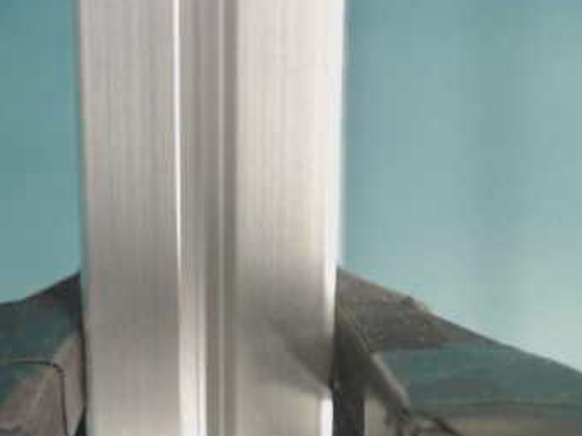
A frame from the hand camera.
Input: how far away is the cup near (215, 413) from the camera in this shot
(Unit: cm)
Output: no cup in this image
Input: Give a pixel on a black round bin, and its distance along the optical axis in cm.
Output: not in the image
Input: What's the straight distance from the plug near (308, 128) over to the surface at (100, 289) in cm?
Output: no plug visible
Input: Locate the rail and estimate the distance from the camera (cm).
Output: (208, 187), 12.6 centimetres
